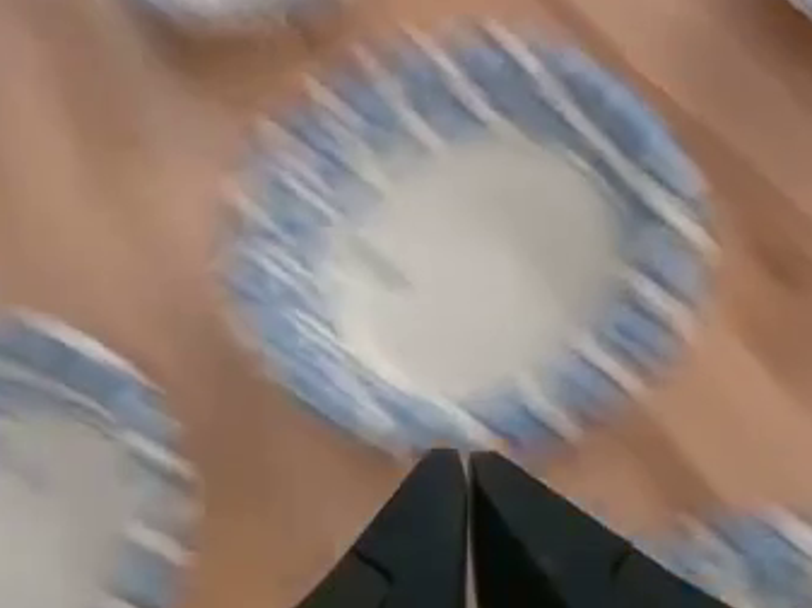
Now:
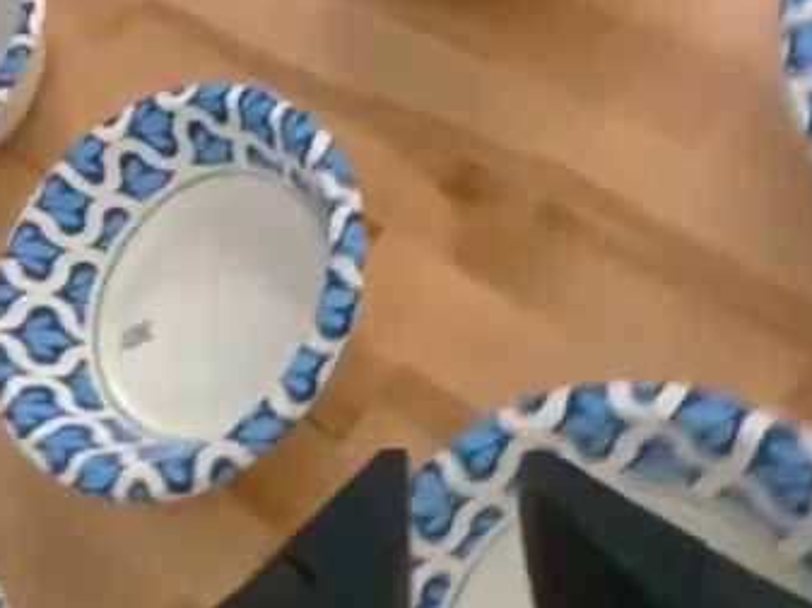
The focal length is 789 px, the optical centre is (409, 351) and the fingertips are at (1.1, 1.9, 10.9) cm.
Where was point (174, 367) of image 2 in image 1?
[418, 318]
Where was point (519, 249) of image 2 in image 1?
out of view
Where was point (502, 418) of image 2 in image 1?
[781, 521]
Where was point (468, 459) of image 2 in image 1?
[741, 553]
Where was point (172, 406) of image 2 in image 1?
[400, 350]
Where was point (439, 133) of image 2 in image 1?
[764, 194]
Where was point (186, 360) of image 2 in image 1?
[433, 316]
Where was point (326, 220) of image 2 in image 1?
[631, 234]
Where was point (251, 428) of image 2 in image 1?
[489, 407]
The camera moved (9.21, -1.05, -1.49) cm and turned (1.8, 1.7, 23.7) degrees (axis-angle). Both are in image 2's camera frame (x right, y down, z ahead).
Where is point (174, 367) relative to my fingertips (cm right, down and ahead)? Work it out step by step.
In image 1: (418, 318)
Lens distortion: small
With the camera's turn undone = (418, 318) rotated by (-1.8, -1.7, -23.7) degrees = (386, 346)
Parallax in x = 386 - 174 = 212 px
Pixels from centre = 386 - 409 = -23 px
Depth = (focal length × move right - pixels from centre × move ahead) / parallax = (789 × 9.21 - (-23) × (-1.49)) / 212 = (7266.69 - 34.27) / 212 = 7232.42 / 212 = 34.1 cm
Right of the camera = (x - centre x) × depth / focal length = (174 - 409) × 34.1 / 789 = -10.2 cm
Down from the camera = (y - centre y) × depth / focal length = (367 - 351) × 34.1 / 789 = 0.7 cm
From the fingertips = (right, down, depth) - fingertips = (-10.2, 0.7, 34.1) - (1.1, 1.9, 10.9) = (-11.3, -1.2, 23.2) cm
Between the fingers? no
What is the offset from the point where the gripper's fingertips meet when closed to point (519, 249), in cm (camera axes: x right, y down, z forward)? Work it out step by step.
In image 1: out of view, so can't triangulate
Estimated depth ≈ 31.9 cm
Right of the camera = (x - centre x) × depth / focal length = (519 - 409) × 31.9 / 789 = 4.4 cm
Down from the camera = (y - centre y) × depth / focal length = (249 - 351) × 31.9 / 789 = -4.1 cm
From the fingertips = (right, down, depth) - fingertips = (4.4, -4.1, 31.9) - (1.1, 1.9, 10.9) = (3.3, -6.0, 21.0) cm
Between the fingers? no
